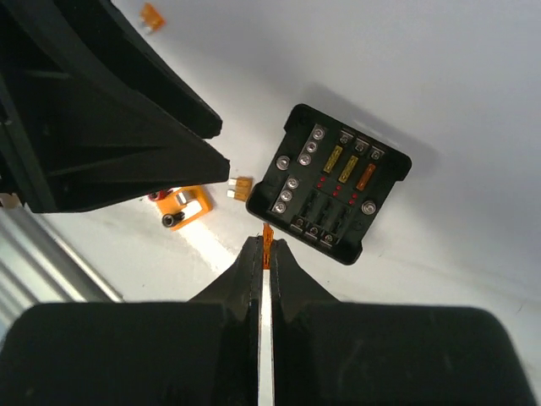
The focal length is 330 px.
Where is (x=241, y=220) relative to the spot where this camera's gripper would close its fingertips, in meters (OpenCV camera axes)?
(-0.021, -0.005, 0.127)

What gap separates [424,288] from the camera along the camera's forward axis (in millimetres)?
257

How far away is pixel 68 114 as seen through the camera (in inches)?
4.79

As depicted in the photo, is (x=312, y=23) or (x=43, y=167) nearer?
(x=43, y=167)

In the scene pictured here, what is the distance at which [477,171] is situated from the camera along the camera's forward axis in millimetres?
240

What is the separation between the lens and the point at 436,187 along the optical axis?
0.25 meters

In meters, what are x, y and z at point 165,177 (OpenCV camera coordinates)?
(-0.052, -0.013, 0.159)

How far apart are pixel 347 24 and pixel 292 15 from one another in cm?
4.2

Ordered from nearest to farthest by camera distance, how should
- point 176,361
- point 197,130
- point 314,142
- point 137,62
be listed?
point 176,361 < point 137,62 < point 197,130 < point 314,142

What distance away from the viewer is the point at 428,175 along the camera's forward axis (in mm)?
247

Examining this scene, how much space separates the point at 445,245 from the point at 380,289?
0.06m

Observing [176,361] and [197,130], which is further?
[197,130]

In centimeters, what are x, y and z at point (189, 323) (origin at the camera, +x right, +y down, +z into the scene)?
(-0.8, 1.2, 3.2)

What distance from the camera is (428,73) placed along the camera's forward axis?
0.780 feet

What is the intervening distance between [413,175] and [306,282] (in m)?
0.19

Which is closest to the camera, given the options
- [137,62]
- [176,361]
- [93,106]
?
[176,361]

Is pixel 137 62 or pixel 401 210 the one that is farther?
pixel 401 210

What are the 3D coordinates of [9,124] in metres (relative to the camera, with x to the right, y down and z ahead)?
(-0.086, -0.026, 0.107)

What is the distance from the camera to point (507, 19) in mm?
225

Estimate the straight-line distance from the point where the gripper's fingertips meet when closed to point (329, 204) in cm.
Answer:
10.1

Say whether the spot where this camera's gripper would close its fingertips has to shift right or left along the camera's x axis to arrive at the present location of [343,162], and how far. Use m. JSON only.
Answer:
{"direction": "right", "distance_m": 0.055}

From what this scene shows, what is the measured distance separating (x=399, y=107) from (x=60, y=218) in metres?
0.31

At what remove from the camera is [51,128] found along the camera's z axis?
0.404 feet

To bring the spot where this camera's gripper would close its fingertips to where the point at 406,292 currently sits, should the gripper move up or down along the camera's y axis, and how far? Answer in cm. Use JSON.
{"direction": "down", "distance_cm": 5.0}

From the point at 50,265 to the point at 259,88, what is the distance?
260 mm

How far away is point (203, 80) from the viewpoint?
0.878 feet

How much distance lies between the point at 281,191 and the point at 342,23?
13.3 centimetres
